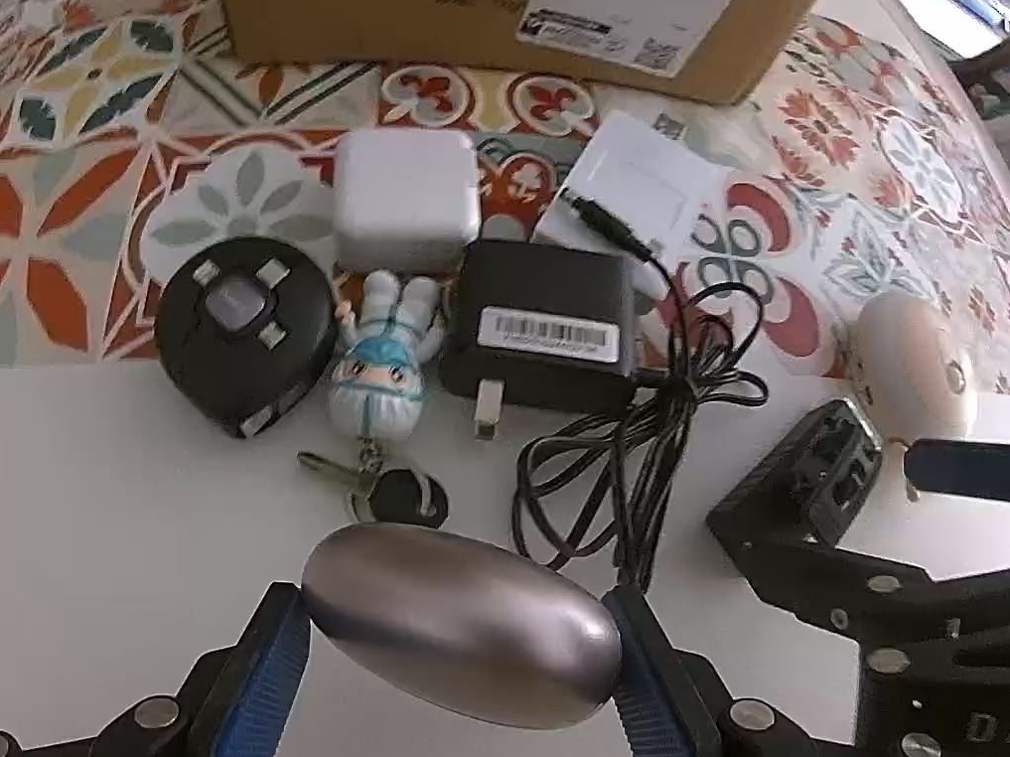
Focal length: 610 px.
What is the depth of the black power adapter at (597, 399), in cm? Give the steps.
Real size ≈ 7.5 cm
Endpoints: (450, 319), (684, 447)
Apparent size = sqrt((684 - 450)^2 + (447 - 319)^2) = 267 px
Distance = focal length * real size / apparent size = 610 * 7.5 / 267 = 17.1 cm
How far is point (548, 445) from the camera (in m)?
0.164
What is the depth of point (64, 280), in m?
0.181
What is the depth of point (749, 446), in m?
0.194
